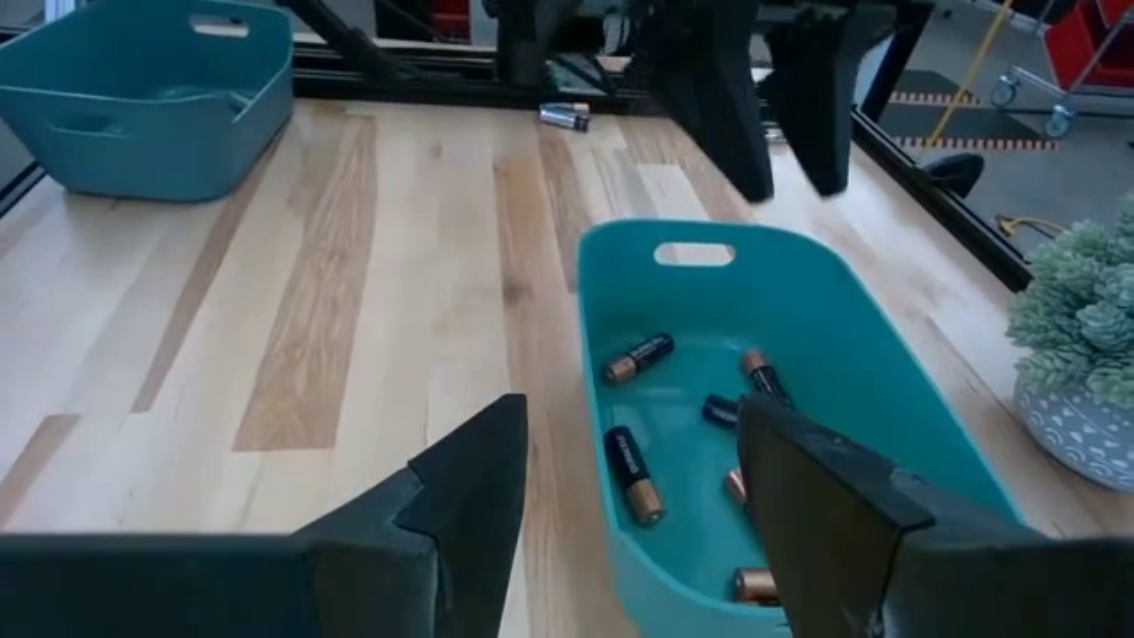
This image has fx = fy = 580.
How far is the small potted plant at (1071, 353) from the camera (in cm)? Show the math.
Real size ≈ 13.1 cm
Endpoints: (1071, 229), (1071, 466)
Size in the image = 466 - 229 = 237 px
Depth = focal length * real size / size in the image = 580 * 13.1 / 237 = 32.1 cm
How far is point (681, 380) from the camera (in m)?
0.34
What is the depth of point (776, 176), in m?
0.55
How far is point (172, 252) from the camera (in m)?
0.36
